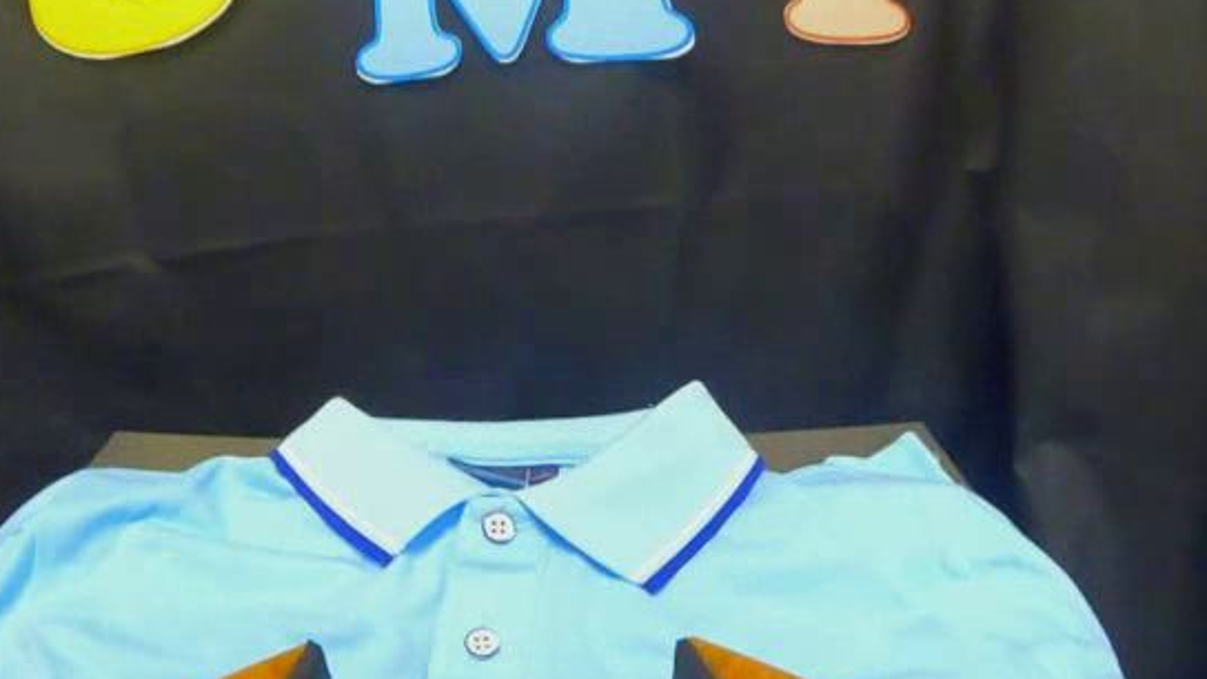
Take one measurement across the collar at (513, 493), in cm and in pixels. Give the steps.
Actual span ≈ 15.2 cm
Opposite edges: (306, 501), (752, 485)
Span in the image = √((752 − 306)² + (501 − 485)²) = 446 px
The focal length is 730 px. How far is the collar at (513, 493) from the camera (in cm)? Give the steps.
Distance = focal length × actual span / span in the image = 730 × 15.2 / 446 = 24.9 cm
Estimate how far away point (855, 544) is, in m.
0.20
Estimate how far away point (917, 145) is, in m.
0.75
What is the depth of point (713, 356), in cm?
87.3
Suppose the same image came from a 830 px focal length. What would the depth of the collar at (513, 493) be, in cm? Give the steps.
Distance = focal length × actual span / span in the image = 830 × 15.2 / 446 = 28.3 cm
